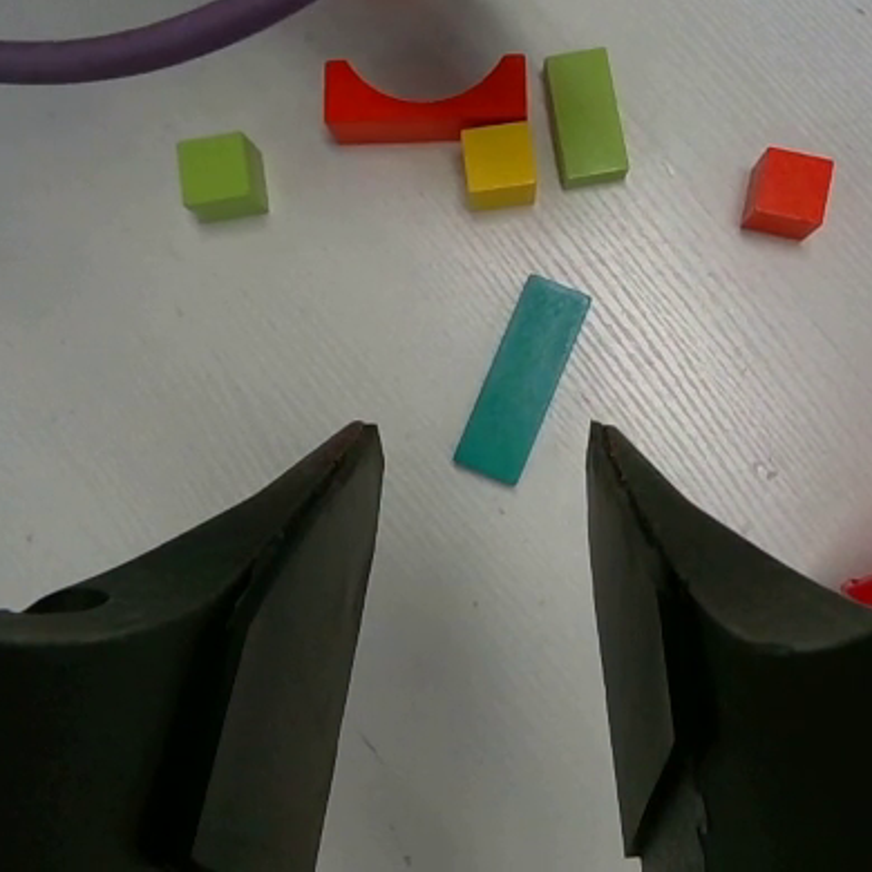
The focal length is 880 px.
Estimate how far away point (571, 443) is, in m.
0.331
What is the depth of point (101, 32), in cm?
35.4
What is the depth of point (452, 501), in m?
0.328
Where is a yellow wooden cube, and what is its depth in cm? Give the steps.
Location: (501, 168)
Edge pixels: (495, 125), (505, 207)
Size in pixels = sqrt((505 - 495)^2 + (207 - 125)^2) = 83 px
Real size: about 3.1 cm
Depth = focal length * real size / size in pixels = 880 * 3.1 / 83 = 32.9 cm
